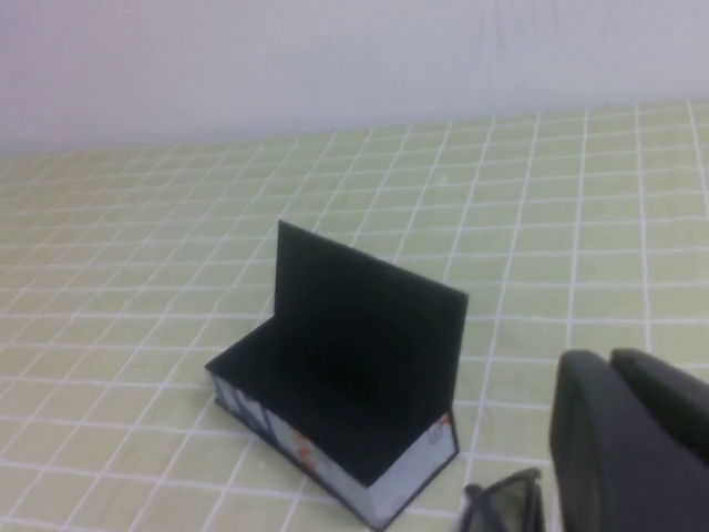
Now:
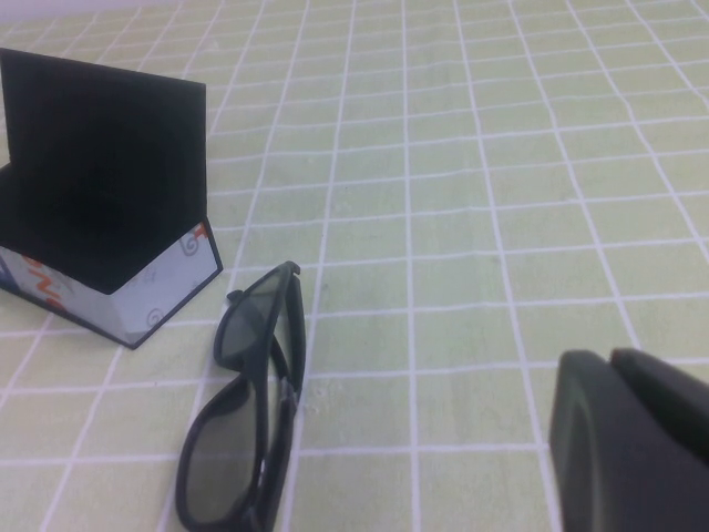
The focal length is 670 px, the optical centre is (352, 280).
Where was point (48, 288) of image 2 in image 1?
[307, 457]
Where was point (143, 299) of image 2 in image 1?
[391, 487]
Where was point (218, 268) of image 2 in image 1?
[456, 451]
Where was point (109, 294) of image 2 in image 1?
[366, 487]
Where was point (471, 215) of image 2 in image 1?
out of view
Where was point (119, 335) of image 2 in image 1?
[368, 518]
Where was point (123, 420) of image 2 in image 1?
out of view
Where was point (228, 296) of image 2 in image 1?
[467, 488]
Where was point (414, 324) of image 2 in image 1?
out of view
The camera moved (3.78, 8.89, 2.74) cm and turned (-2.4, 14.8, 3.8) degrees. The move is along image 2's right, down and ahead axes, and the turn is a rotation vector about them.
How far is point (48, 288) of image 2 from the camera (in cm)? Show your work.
Match in image 1: (307, 457)
Lens distortion: small
Corrected for the turn = (307, 457) rotated by (2.4, -14.8, -3.8) degrees = (139, 444)
Parallax in y = 444 − 288 = 156 px
Pixels from centre = 444 − 280 = 164 px
Depth = (focal length × move down − pixels from centre × move ahead) ÷ parallax = (670 × 8.89 − 164 × 2.74) ÷ 156 = (5956.3 − 449.36) ÷ 156 = 5506.94 ÷ 156 = 35.3 cm
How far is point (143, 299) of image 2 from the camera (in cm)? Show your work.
Match in image 1: (391, 487)
Lens distortion: small
Corrected for the turn = (391, 487) rotated by (2.4, -14.8, -3.8) degrees = (230, 462)
Parallax in y = 462 − 299 = 163 px
Pixels from centre = 462 − 280 = 182 px
Depth = (focal length × move down − pixels from centre × move ahead) ÷ parallax = (670 × 8.89 − 182 × 2.74) ÷ 163 = (5956.3 − 498.68) ÷ 163 = 5457.62 ÷ 163 = 33.5 cm
